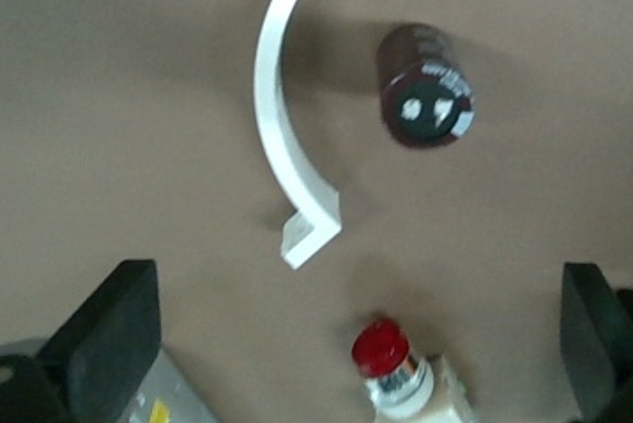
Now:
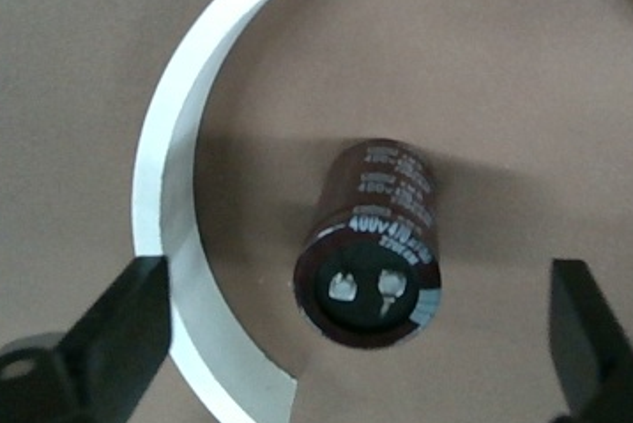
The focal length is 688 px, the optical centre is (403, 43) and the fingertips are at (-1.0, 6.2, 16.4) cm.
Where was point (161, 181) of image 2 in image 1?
[280, 40]
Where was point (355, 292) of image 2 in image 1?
[419, 112]
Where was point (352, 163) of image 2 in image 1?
[403, 37]
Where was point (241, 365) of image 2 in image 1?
[308, 174]
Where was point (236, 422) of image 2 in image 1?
[308, 209]
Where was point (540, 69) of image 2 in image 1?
out of view
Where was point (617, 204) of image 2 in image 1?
[572, 79]
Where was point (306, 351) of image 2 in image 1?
[348, 171]
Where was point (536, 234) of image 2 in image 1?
[516, 97]
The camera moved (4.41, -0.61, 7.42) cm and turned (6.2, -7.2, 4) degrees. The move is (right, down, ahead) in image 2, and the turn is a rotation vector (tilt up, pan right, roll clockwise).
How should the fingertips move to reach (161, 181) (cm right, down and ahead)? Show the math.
Match in image 1: (280, 40)
Lens distortion: small
With the camera's turn undone = (280, 40) rotated by (-6.2, 7.2, -4) degrees = (370, 120)
Disparity in x = 370 − 161 = 209 px
Pixels from centre = 370 − 403 = -33 px
Depth = (focal length × move right − pixels from centre × move ahead) / disparity = (688 × 4.41 − (-33) × 7.42) / 209 = (3034.08 − (-244.86)) / 209 = 3278.94 / 209 = 15.7 cm
Right of the camera = (x − centre x) × depth / focal length = (161 − 403) × 15.7 / 688 = -5.5 cm
Down from the camera = (y − centre y) × depth / focal length = (181 − 43) × 15.7 / 688 = 3.1 cm
From the fingertips = (right, down, depth) − fingertips = (-5.5, 3.1, 15.7) − (-1.0, 6.2, 16.4) = (-4.5, -3.1, -0.7) cm
Between the fingers? no
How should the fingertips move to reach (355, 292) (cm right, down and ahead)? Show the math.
Match in image 1: (419, 112)
Lens distortion: small
With the camera's turn undone = (419, 112) rotated by (-6.2, 7.2, -4) degrees = (515, 185)
Disparity in x = 515 − 355 = 160 px
Pixels from centre = 515 − 403 = 112 px
Depth = (focal length × move right − pixels from centre × move ahead) / disparity = (688 × 4.41 − 112 × 7.42) / 160 = (3034.08 − 831.04) / 160 = 2203.04 / 160 = 13.8 cm
Right of the camera = (x − centre x) × depth / focal length = (355 − 403) × 13.8 / 688 = -1.0 cm
Down from the camera = (y − centre y) × depth / focal length = (292 − 43) × 13.8 / 688 = 5.0 cm
From the fingertips = (right, down, depth) − fingertips = (-1.0, 5.0, 13.8) − (-1.0, 6.2, 16.4) = (0.0, -1.2, -2.6) cm
Between the fingers? maybe
